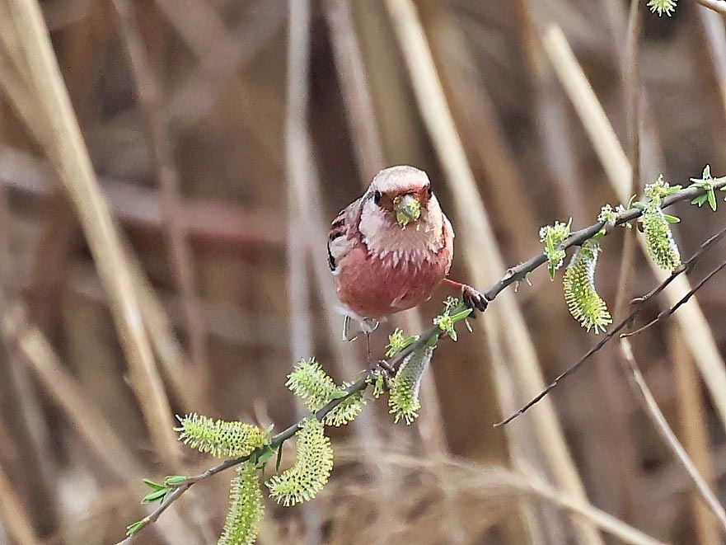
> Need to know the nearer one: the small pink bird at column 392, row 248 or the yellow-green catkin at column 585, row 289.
the yellow-green catkin
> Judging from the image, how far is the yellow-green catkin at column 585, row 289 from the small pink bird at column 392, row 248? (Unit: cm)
12.3 cm
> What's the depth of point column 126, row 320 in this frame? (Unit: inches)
29.5 in
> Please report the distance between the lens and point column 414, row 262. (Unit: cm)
56.4 cm
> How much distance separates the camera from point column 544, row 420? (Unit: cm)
78.9 cm
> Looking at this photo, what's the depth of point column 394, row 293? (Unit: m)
0.572 m
